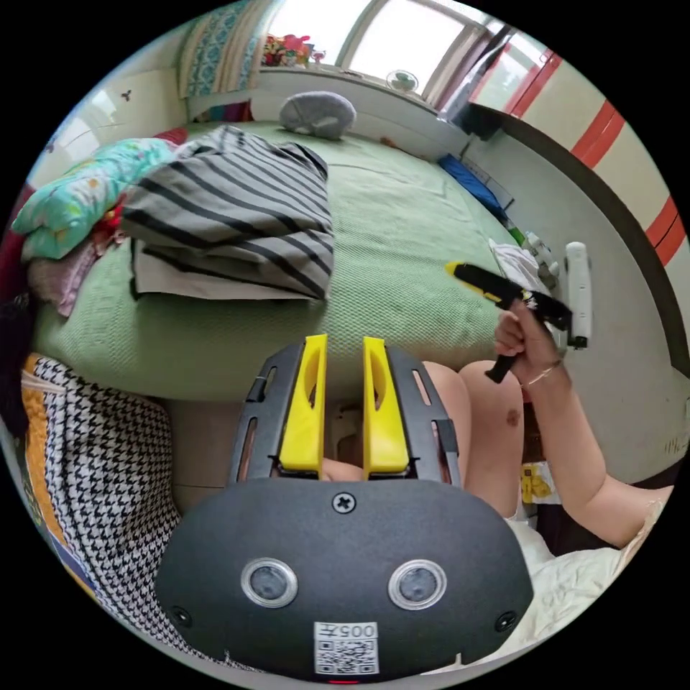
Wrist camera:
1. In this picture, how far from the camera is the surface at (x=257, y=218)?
8.3 inches
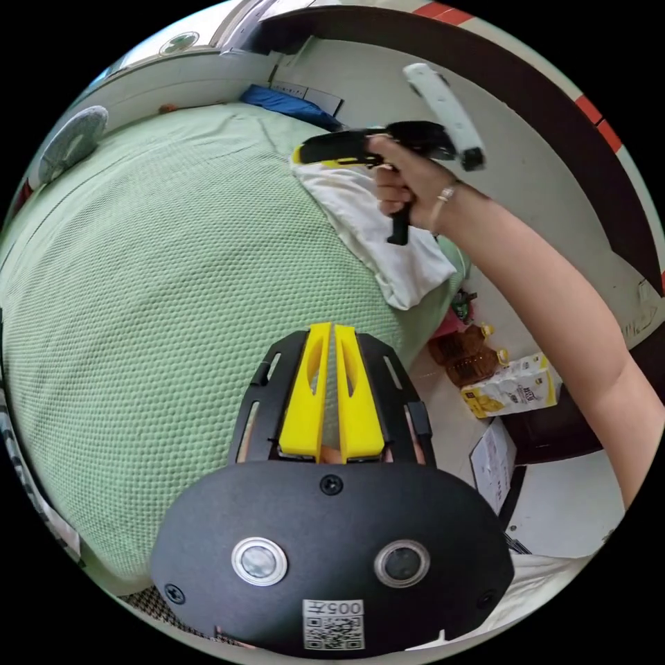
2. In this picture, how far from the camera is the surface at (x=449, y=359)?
41.9 inches
